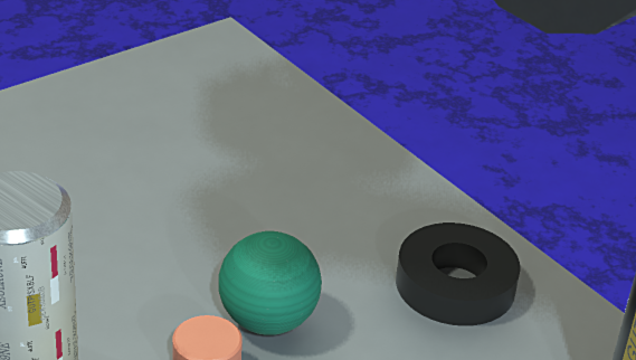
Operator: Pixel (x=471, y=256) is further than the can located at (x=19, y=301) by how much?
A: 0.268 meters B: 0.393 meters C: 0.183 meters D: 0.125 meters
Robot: C
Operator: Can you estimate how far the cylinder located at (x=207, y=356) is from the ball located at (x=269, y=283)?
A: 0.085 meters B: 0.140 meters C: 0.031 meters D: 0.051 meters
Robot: D
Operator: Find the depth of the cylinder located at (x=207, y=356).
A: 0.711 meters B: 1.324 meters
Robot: A
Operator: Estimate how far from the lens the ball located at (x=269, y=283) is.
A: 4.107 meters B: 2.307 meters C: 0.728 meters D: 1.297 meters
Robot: C
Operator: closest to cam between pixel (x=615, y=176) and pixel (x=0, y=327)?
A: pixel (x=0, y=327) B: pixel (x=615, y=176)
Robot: A
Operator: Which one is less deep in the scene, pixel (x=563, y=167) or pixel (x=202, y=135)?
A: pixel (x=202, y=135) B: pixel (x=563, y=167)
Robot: A
